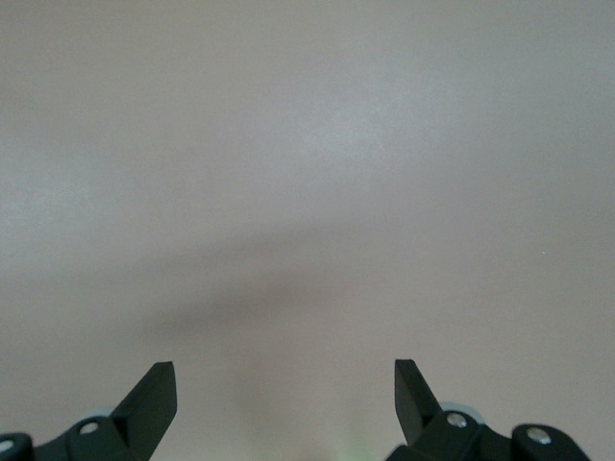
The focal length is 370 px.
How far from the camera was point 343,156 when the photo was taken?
61.4cm

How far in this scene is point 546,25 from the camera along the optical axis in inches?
22.84

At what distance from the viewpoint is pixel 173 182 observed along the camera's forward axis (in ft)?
2.038

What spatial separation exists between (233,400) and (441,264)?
445mm

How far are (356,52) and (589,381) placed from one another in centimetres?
70.7

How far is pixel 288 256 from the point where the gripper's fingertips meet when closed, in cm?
47.5

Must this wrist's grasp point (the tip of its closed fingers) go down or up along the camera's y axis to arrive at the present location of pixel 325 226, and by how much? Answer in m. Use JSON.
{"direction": "up", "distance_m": 0.070}

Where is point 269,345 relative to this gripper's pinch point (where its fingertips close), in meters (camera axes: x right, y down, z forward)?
(-0.061, 0.142, 0.496)

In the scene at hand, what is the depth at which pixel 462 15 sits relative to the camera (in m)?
0.579

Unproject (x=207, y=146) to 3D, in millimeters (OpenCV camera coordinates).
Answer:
(-170, -141, 613)

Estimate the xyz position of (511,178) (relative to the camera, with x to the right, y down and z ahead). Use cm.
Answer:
(33.5, -9.0, 61.4)

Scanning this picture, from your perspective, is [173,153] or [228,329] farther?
[228,329]

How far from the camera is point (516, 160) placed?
0.610 m

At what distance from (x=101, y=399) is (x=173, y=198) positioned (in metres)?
0.396

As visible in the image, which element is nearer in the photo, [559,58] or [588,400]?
[559,58]

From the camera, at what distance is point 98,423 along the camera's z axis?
0.110 m

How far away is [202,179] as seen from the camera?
0.621 metres

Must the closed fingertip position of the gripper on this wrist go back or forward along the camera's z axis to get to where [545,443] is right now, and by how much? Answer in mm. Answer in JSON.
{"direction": "back", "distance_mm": 72}

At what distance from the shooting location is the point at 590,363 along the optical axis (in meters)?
0.659

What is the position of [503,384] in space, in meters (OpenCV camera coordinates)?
(0.349, 0.276, 0.665)

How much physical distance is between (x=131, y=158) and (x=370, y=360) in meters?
0.539

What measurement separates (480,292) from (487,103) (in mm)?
317

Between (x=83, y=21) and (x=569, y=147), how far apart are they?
81.2cm

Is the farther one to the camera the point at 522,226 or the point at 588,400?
the point at 588,400

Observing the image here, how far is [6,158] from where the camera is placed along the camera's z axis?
0.616 metres
